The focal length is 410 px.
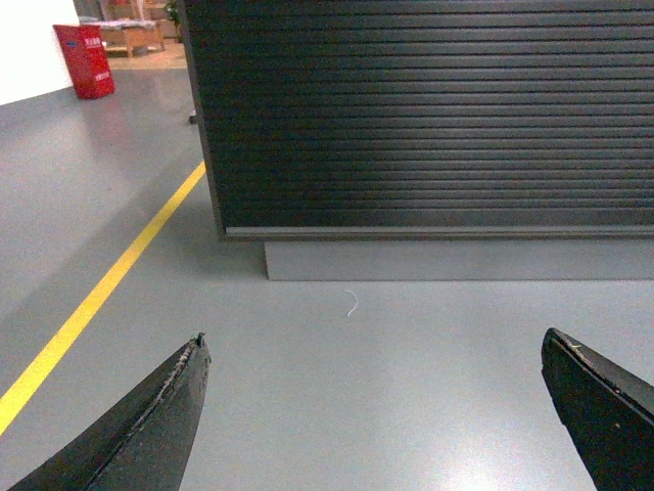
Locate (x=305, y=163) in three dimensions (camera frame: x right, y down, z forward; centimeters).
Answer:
(-7.0, -19.4, 88.5)

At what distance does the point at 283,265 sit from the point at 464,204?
1.565ft

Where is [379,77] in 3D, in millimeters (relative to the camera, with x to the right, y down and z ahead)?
(82, -342, 796)

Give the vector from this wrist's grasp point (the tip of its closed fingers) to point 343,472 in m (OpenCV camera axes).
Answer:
(0.002, 0.332, 0.557)

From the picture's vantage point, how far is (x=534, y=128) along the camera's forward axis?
83.9 cm

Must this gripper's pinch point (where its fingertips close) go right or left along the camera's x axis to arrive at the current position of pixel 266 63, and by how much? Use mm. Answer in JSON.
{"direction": "left", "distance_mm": 146}

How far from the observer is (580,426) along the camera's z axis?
0.086m

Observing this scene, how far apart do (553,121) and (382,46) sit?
380 millimetres

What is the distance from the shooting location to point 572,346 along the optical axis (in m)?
0.089

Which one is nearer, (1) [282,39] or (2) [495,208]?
(1) [282,39]

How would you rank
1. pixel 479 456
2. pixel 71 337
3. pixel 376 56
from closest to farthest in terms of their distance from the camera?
pixel 479 456, pixel 376 56, pixel 71 337

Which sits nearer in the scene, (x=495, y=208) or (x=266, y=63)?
(x=266, y=63)

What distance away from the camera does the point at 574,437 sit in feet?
0.292

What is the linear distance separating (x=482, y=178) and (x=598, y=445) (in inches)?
34.60

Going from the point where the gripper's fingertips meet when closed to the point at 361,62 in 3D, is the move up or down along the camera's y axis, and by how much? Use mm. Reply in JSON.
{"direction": "up", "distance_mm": 388}

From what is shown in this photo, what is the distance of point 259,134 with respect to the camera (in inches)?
33.73

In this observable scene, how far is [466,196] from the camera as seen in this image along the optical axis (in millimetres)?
917

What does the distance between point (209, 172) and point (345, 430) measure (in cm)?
60.4

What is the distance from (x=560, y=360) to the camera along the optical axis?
92mm

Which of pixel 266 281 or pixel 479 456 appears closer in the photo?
pixel 479 456

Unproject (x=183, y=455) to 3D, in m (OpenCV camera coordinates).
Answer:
(-0.034, 0.045, 0.089)

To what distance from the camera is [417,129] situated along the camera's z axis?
845 millimetres

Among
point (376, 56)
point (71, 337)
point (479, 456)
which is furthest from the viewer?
point (71, 337)

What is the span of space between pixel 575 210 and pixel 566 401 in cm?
98.0

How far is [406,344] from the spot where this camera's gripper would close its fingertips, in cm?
82.9

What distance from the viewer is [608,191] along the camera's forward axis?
90.4 cm

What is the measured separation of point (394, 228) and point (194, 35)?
0.571m
